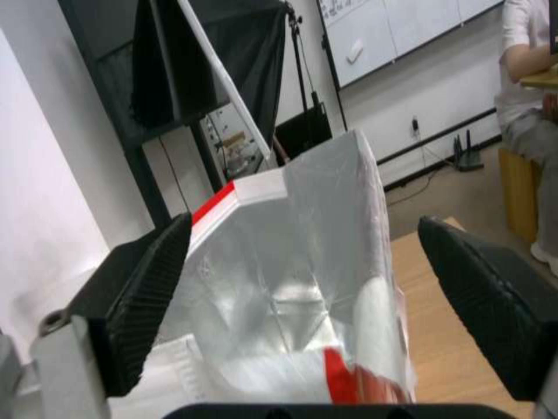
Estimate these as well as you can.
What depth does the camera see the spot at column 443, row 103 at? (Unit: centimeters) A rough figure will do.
About 244 centimeters.
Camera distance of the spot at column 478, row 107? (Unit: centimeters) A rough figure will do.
About 242 centimeters.
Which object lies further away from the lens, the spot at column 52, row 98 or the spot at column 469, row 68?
The spot at column 469, row 68.
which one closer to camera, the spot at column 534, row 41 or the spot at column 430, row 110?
The spot at column 534, row 41.
